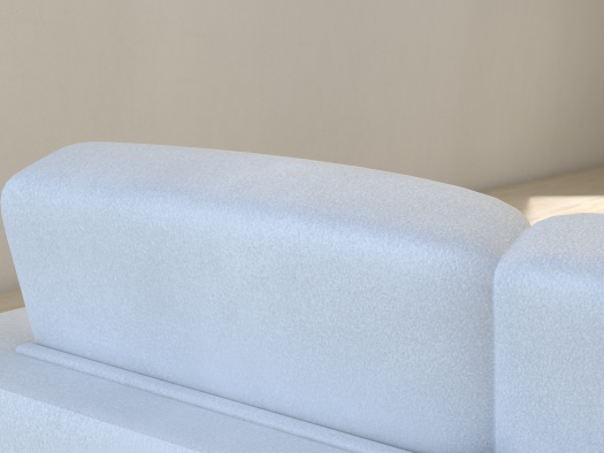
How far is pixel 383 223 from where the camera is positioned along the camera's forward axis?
39.7 inches

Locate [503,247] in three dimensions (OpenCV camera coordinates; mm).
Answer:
(194, 20, 975)

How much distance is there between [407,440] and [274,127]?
405 cm

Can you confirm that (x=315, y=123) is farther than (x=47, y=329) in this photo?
Yes

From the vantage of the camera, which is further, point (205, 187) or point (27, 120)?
point (27, 120)

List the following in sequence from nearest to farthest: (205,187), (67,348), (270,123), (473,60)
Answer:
(205,187) < (67,348) < (270,123) < (473,60)

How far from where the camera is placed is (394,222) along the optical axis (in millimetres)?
1007

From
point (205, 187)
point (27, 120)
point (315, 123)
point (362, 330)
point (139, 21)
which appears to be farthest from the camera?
point (315, 123)

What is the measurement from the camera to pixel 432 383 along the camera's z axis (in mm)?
1026

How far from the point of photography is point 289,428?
3.68 feet

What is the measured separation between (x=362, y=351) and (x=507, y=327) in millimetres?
168

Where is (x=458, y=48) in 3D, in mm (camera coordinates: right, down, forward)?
(1032, -1172, 6731)

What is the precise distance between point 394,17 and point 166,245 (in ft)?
16.3

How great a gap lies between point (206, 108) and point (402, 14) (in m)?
1.86

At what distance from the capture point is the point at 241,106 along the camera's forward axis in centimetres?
480

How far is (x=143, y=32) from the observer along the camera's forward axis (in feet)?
13.7

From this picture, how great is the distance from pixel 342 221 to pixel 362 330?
0.38 ft

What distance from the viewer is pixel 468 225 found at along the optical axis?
99cm

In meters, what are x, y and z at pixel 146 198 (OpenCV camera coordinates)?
(-0.17, -0.03, 1.15)

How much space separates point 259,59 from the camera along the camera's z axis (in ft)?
16.0

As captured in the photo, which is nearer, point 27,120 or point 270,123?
point 27,120

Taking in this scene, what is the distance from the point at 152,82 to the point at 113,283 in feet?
10.3

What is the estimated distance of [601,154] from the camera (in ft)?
33.1
